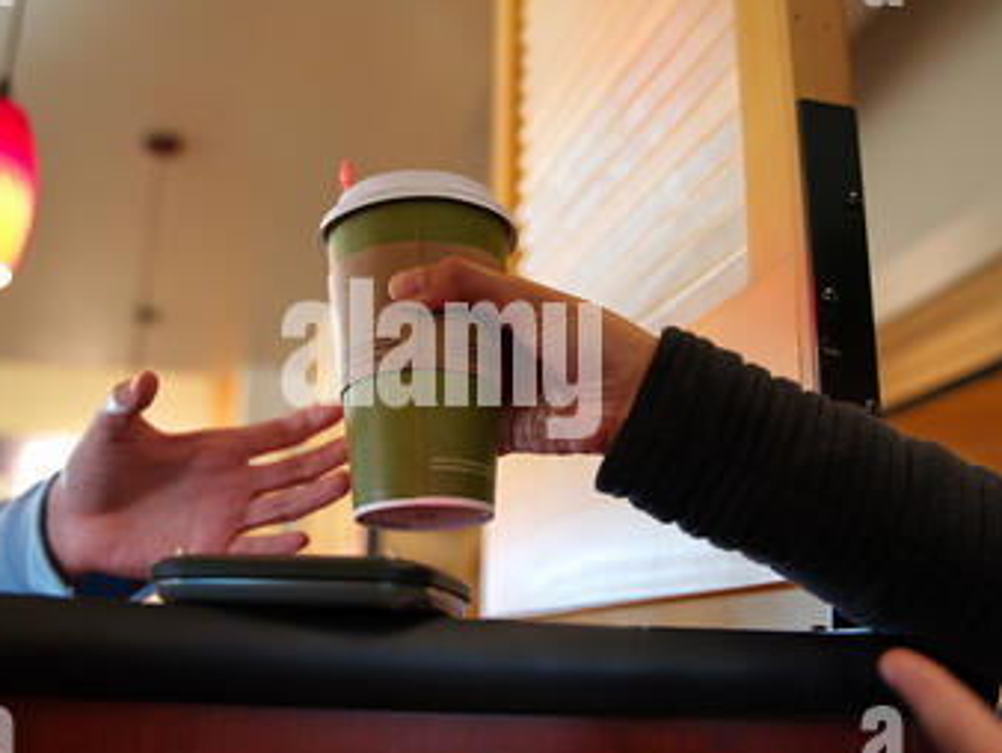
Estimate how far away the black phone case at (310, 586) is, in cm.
47.3
